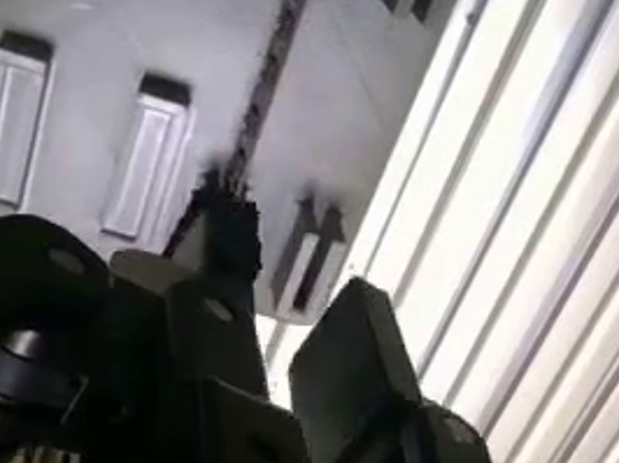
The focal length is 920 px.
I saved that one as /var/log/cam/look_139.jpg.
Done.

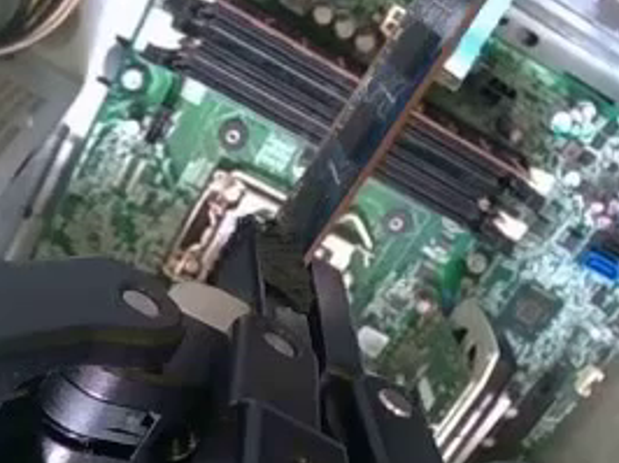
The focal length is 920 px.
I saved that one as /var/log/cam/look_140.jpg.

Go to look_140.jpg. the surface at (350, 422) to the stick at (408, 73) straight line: 7 centimeters
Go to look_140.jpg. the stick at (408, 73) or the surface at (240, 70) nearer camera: the stick at (408, 73)
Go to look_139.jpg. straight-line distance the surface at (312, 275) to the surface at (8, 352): 23 centimeters
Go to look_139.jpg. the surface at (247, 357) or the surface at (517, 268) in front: the surface at (247, 357)
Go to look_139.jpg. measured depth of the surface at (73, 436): 10 centimeters
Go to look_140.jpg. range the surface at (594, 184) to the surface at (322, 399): 28 centimeters
